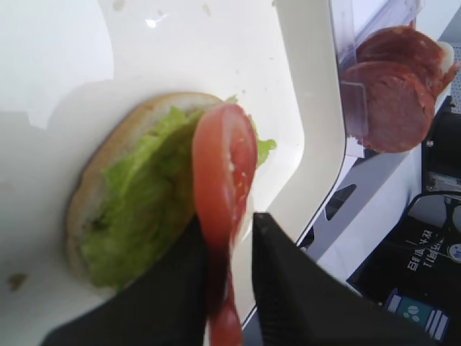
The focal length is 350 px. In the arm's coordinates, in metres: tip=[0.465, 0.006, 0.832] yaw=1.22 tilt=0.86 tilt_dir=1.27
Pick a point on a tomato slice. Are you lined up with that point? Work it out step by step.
Tomato slice: pixel (223, 174)
Spot straight below the gripper: (154, 201)
Gap right in the picture ~ -0.017 m (as if seen from straight overhead; perspective puts the point's pixel right of the landing spot)
Gap up in the picture ~ 0.031 m
Picture right, in the arm's axes = (cos(yaw), sin(yaw)) = (cos(1.22), sin(1.22)) = (0.344, 0.939)
Picture up, in the arm's axes = (-sin(yaw), cos(yaw)) = (-0.939, 0.344)
Move = gap right * picture right + gap up * picture up = -0.017 * (0.344, 0.939) + 0.031 * (-0.939, 0.344) = (-0.035, -0.005) m
New position = tip + move = (0.465, 0.006) + (-0.035, -0.005) = (0.430, 0.001) m
Distance to move = sqrt((-0.035)**2 + (-0.005)**2) = 0.035 m
Lined up (within 0.02 m)? 0.035 >= 0.02, so no
